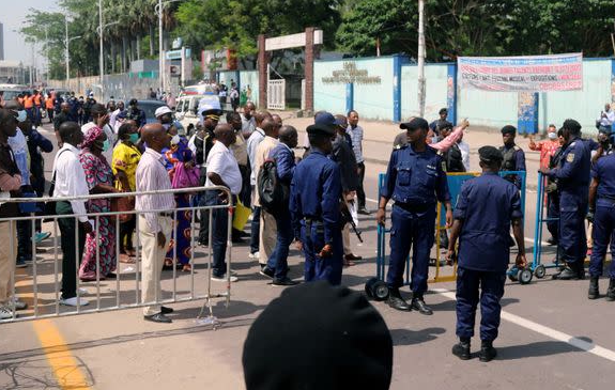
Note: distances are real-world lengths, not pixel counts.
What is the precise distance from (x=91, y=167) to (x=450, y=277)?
4.30 m

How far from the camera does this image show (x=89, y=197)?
6.94 metres

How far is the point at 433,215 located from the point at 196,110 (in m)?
19.7

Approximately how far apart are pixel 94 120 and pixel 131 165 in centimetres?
431

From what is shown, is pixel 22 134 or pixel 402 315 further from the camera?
pixel 22 134

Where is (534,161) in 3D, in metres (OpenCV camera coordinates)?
(6.70, -0.98, 22.77)

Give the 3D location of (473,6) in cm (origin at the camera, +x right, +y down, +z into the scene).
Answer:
(921, -1046, 4280)

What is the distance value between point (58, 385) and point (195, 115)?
20896mm

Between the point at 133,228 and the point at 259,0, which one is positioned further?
the point at 259,0

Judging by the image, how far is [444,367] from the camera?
6172 millimetres

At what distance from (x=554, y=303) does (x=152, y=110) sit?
18.3 m

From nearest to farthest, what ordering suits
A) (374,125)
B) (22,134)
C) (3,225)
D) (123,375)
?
1. (123,375)
2. (3,225)
3. (22,134)
4. (374,125)

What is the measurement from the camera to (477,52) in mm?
43692

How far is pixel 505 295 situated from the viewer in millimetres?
8412

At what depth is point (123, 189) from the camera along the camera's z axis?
10074mm

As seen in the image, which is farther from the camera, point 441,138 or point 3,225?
point 441,138

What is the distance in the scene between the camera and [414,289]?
301 inches

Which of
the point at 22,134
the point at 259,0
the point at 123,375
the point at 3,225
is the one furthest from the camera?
the point at 259,0

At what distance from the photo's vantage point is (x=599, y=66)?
26.9 m

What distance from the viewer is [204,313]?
766 centimetres

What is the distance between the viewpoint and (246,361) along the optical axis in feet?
5.80

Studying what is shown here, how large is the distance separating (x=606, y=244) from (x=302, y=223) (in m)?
3.49

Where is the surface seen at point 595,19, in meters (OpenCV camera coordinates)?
(16.51, -10.07, 43.97)
